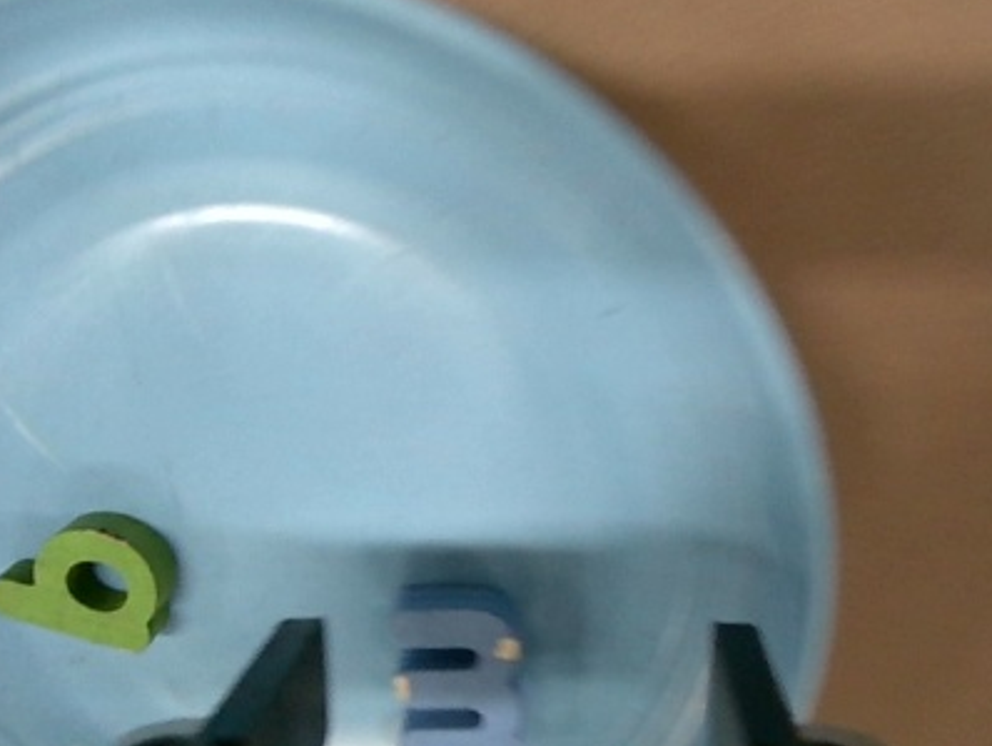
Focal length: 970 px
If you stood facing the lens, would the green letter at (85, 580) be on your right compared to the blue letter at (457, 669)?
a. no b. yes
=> b
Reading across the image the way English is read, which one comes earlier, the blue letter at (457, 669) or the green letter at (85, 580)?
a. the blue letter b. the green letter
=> b
